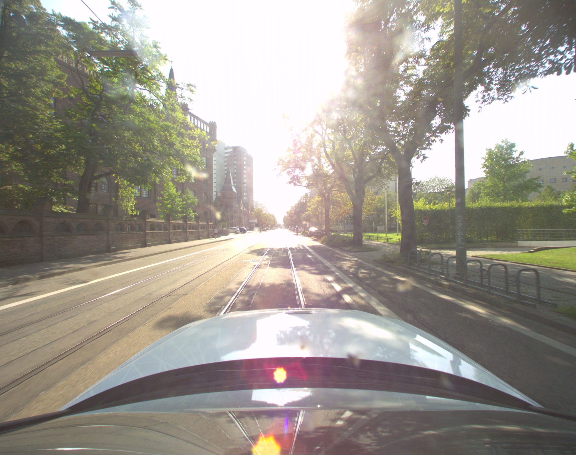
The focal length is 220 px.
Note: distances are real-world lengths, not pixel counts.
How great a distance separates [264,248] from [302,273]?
9885mm

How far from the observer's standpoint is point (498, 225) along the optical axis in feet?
57.4

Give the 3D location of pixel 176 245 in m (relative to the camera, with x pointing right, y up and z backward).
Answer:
(-10.28, -1.69, -19.16)

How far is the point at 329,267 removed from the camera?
824cm

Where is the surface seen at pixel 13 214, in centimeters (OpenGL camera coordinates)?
(-1090, 43, -844)

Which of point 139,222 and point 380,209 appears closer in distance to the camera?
point 139,222

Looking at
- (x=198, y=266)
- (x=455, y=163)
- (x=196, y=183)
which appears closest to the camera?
(x=455, y=163)

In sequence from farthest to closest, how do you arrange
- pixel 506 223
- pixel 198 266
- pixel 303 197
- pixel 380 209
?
1. pixel 303 197
2. pixel 380 209
3. pixel 506 223
4. pixel 198 266

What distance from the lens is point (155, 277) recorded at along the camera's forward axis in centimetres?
676

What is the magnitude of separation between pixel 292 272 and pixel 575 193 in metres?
13.4

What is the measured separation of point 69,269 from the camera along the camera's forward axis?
834cm

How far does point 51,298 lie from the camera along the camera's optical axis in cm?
481

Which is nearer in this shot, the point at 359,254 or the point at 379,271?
the point at 379,271

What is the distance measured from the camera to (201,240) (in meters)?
26.2

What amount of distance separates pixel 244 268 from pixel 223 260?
260 cm

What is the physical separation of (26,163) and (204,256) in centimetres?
1099

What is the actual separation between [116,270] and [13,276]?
265 centimetres

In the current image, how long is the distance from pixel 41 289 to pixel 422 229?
2092cm

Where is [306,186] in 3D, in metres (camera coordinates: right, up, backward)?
(1.62, 4.40, -24.54)

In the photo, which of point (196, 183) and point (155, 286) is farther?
point (196, 183)

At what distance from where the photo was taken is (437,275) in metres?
6.78

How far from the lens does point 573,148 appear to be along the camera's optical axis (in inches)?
397

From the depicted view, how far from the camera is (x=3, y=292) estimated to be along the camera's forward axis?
5.56 metres
